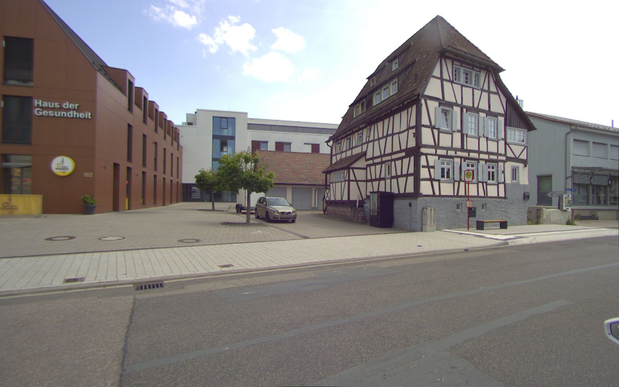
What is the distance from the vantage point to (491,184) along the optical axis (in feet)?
61.6

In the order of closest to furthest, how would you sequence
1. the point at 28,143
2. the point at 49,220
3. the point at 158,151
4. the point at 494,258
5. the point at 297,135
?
the point at 494,258, the point at 49,220, the point at 28,143, the point at 158,151, the point at 297,135

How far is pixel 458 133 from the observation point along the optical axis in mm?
17274

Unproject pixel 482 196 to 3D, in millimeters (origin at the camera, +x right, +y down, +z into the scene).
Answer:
(9893, 64, 18382)

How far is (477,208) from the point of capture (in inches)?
716

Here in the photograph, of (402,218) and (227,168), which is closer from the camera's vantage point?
(227,168)

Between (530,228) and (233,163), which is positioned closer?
(233,163)

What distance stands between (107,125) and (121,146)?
2.44 meters

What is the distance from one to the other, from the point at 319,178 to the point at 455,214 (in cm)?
1748

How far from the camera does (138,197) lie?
80.8ft

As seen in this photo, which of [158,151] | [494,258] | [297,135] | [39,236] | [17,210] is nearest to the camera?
[494,258]

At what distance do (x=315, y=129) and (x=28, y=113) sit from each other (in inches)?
1452

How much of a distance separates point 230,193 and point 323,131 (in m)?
16.0

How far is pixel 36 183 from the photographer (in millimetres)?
16493

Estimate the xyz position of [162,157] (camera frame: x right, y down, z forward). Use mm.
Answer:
(-15440, -3826, 32923)

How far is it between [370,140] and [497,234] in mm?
9374

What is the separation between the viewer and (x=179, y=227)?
41.2 ft

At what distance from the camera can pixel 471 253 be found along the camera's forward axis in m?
9.46

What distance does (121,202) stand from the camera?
69.2 feet

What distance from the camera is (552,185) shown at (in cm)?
2927

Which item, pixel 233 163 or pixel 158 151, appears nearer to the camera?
pixel 233 163

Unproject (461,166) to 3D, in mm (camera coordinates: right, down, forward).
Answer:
(8192, -1535, 17323)

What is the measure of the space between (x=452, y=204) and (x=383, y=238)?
7.04 meters
